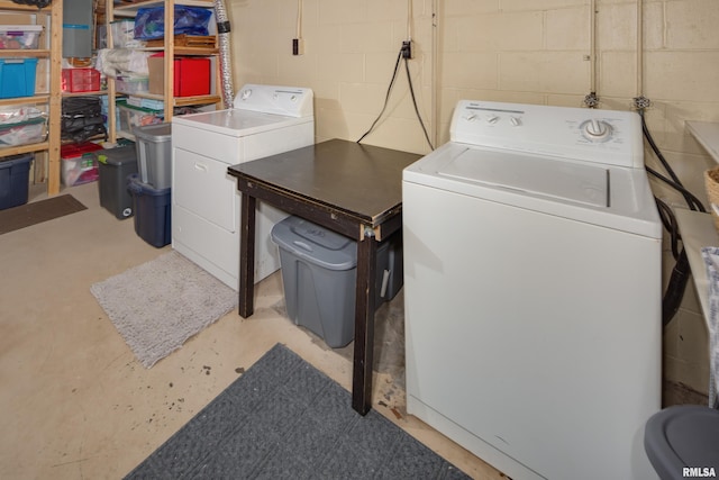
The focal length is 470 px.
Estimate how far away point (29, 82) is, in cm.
364.4
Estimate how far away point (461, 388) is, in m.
1.708
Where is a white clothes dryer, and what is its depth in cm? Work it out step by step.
Pixel: (219, 190)
Opposite edges: (199, 264), (266, 87)
Size in pixels = sqrt((266 - 199)^2 + (264 - 87)^2) = 189 px
Physical size ≈ 108.0 cm
Distance = focal length * physical size / size in pixels = 470 * 108.0 / 189 = 268.6 cm
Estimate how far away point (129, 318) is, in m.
2.404
